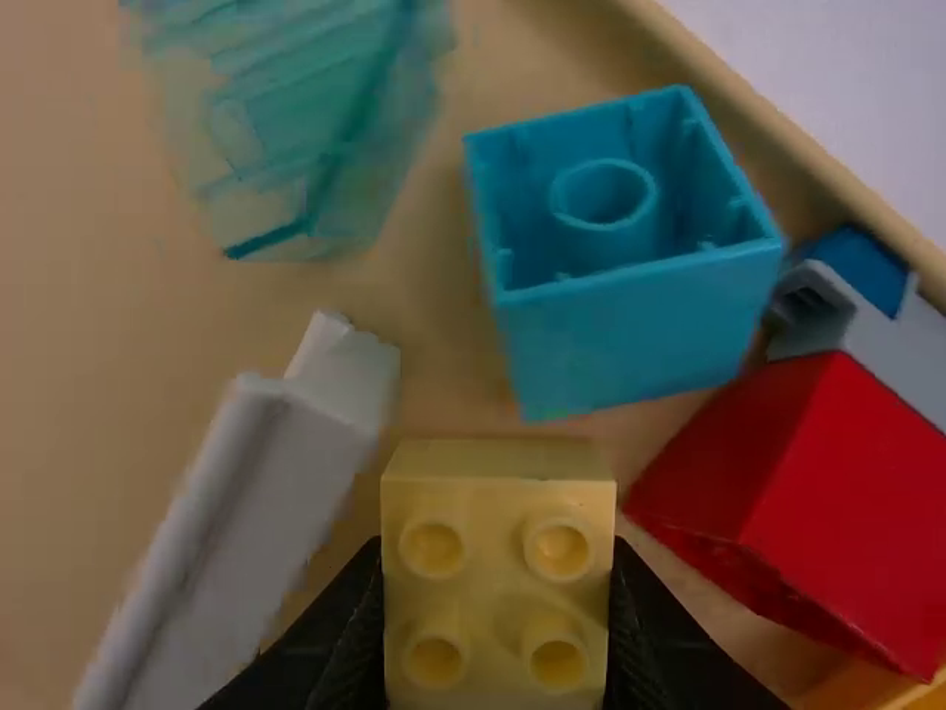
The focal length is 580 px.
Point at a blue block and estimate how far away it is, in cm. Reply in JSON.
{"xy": [636, 327], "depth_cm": 7.0}
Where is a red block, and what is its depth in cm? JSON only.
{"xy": [784, 505], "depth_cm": 7.0}
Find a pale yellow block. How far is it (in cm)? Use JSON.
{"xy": [498, 555], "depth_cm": 7.8}
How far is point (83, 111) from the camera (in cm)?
9.1
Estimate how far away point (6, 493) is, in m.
0.104
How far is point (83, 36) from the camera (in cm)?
8.9
